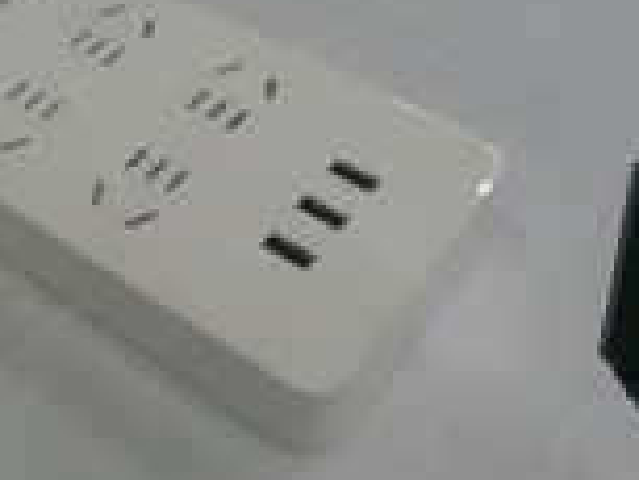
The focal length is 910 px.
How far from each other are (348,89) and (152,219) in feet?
0.21

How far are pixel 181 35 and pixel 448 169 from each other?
0.08 meters

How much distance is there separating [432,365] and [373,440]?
0.085ft

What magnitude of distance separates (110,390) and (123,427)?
1.1 centimetres

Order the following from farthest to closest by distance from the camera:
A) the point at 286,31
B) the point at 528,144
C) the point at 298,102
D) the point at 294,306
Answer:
the point at 286,31
the point at 528,144
the point at 298,102
the point at 294,306

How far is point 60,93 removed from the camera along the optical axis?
237 millimetres

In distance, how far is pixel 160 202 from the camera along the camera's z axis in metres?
0.22

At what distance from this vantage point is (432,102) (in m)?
0.28

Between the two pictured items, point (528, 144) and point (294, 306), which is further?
point (528, 144)

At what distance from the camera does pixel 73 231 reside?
8.28 inches

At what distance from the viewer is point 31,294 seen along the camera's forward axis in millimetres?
233

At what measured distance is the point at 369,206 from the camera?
0.22 metres

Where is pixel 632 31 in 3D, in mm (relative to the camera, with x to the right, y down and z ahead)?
(100, -67, 310)

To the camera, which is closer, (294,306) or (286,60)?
(294,306)

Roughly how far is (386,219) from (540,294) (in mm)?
53

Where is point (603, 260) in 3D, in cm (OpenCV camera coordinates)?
(7.4, 0.6, 25.2)

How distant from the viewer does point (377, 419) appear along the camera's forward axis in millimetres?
219

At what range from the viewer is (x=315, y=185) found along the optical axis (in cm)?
22.3

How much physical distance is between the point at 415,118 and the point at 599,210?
6.3 centimetres

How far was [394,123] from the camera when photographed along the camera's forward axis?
23.7 centimetres

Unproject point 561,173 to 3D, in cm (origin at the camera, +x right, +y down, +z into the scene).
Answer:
(6.8, -1.9, 27.0)

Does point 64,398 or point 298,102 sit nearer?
point 64,398

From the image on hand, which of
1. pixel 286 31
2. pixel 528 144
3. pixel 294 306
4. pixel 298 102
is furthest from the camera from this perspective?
pixel 286 31
